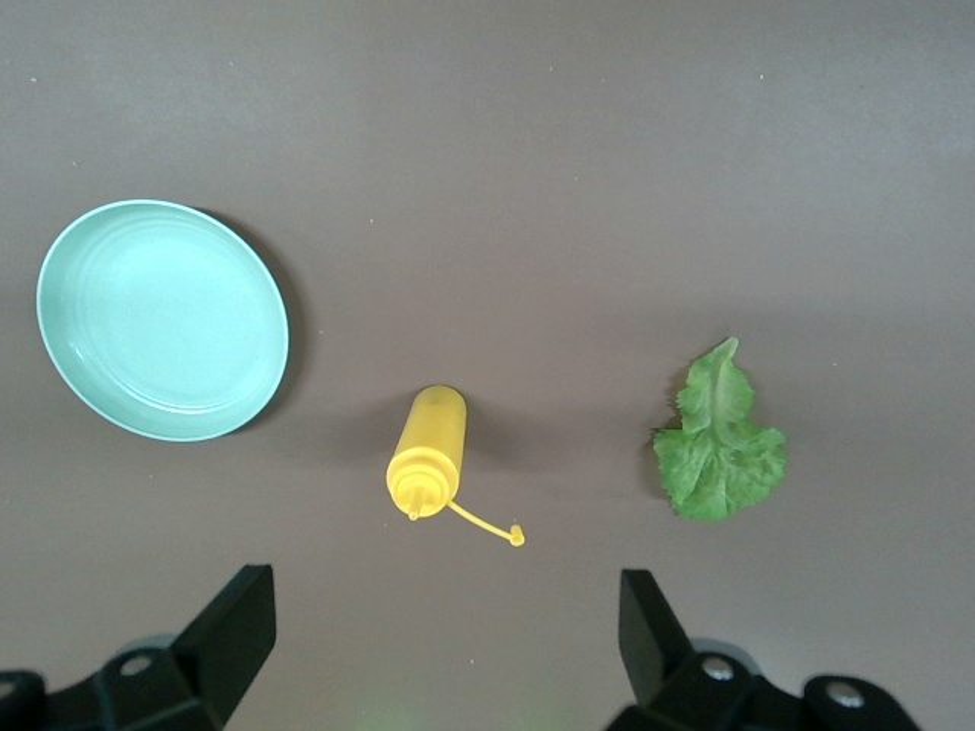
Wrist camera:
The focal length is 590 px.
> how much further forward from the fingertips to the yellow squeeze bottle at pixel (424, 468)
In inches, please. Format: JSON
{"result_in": 8.2}
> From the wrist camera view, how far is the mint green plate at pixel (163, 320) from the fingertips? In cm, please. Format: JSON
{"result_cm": 42.7}
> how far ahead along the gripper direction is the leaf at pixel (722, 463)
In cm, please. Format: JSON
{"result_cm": 35.4}
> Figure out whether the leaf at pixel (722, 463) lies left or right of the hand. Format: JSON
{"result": "right"}
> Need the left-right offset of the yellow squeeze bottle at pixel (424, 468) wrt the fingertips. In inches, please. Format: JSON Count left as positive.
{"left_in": 1.2}
